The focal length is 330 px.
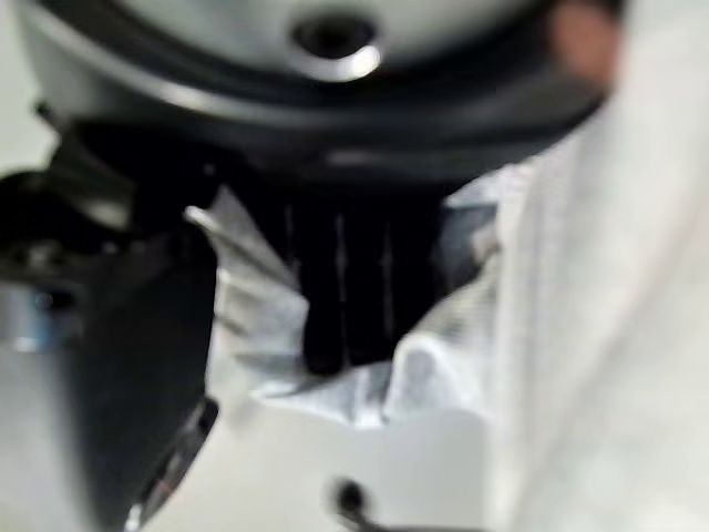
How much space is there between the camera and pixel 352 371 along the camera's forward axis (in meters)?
0.11

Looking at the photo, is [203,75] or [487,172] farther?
[487,172]

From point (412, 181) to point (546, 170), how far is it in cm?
2.5

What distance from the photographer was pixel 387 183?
0.237 feet

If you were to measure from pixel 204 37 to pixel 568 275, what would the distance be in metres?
0.07

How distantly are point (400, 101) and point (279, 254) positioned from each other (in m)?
0.06

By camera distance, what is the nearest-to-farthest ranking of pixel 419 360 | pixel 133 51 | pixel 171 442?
pixel 133 51
pixel 171 442
pixel 419 360

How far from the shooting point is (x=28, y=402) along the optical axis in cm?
3.3

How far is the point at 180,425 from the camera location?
0.07m

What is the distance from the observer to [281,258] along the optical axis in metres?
0.10

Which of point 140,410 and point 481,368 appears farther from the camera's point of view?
point 481,368

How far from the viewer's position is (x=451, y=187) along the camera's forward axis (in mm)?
77

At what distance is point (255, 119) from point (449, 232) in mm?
60

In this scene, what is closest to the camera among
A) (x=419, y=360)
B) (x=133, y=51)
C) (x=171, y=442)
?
(x=133, y=51)

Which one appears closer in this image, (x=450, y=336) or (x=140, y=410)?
(x=140, y=410)

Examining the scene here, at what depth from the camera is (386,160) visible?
0.06 meters

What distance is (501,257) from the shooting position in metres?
0.07

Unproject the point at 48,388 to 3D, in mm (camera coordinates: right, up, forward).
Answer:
(-31, -11, 34)

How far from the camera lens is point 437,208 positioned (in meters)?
0.09

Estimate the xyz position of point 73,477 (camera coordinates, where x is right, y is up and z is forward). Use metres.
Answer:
(-0.034, -0.024, 0.040)

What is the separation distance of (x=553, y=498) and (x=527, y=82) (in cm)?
9.1

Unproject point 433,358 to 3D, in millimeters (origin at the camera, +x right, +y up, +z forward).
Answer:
(20, -20, 82)
